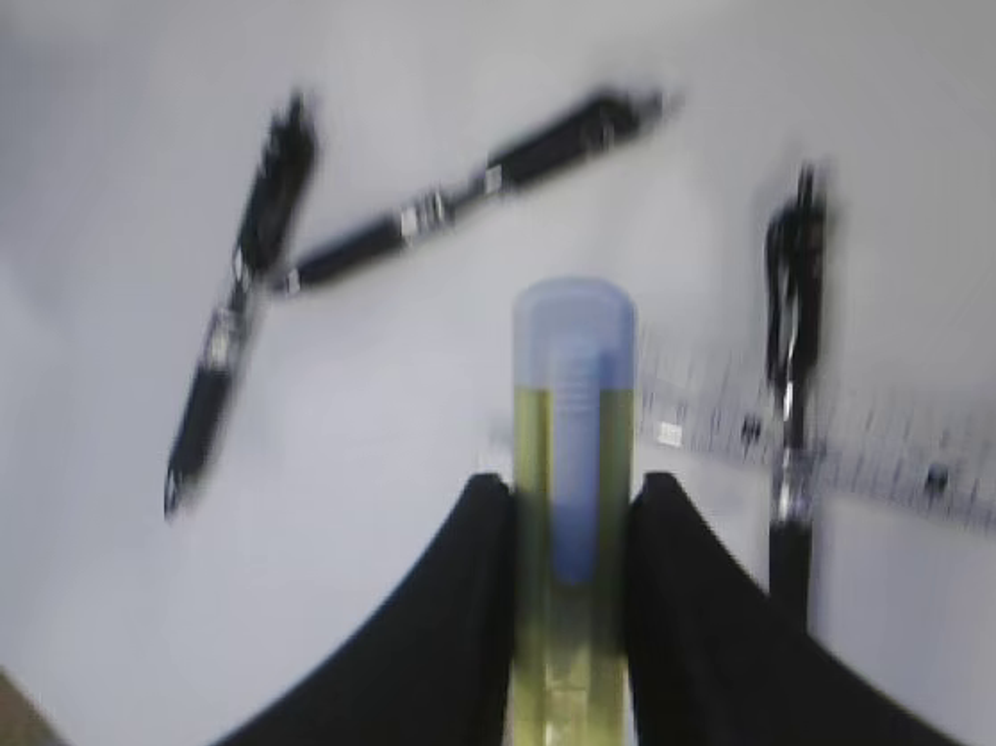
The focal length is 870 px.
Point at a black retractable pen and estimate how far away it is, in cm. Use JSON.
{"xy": [609, 118], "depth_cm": 26.1}
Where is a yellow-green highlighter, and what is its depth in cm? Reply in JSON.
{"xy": [573, 357], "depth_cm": 10.7}
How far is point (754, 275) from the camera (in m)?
0.257
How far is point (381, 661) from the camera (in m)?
0.075
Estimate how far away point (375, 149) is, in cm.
29.7
